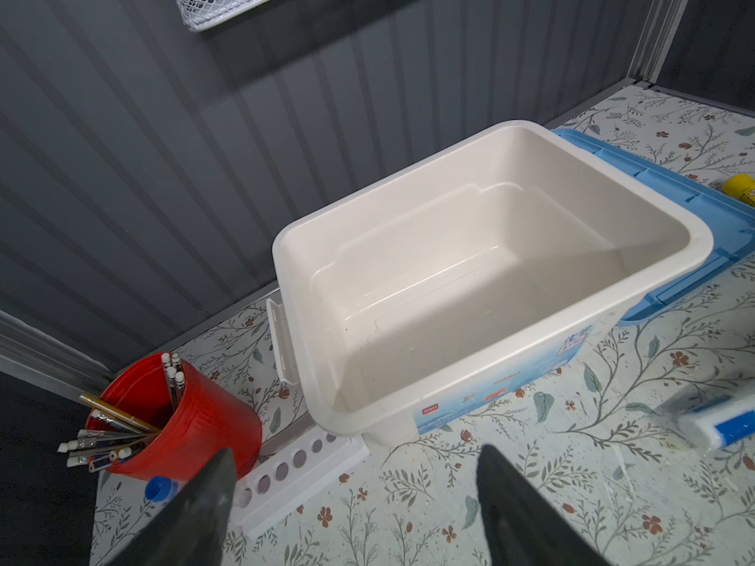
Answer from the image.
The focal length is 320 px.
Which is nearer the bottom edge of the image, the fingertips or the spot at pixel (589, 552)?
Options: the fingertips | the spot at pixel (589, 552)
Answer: the spot at pixel (589, 552)
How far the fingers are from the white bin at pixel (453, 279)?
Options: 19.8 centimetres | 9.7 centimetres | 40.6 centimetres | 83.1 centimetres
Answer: 40.6 centimetres
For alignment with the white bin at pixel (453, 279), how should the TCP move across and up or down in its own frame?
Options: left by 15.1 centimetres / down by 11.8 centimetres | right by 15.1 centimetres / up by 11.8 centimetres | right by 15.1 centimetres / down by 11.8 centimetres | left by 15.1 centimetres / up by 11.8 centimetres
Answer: right by 15.1 centimetres / down by 11.8 centimetres
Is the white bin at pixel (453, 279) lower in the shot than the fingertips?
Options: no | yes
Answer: no
